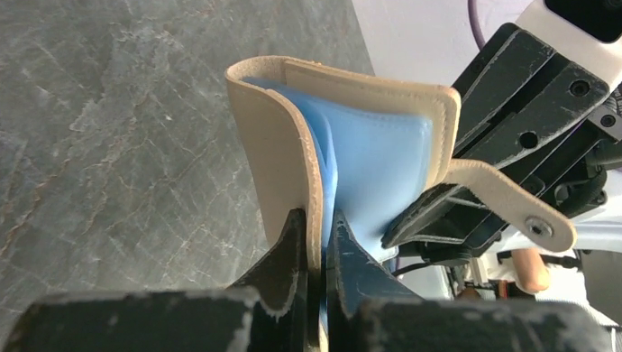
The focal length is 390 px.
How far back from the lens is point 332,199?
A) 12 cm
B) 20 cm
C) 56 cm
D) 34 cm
A

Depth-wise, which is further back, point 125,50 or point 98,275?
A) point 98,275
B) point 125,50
B

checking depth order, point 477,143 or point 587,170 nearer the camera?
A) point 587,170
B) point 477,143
B

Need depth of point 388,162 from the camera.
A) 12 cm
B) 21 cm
A

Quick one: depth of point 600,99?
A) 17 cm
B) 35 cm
A

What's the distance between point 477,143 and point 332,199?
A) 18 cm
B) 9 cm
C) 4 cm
B

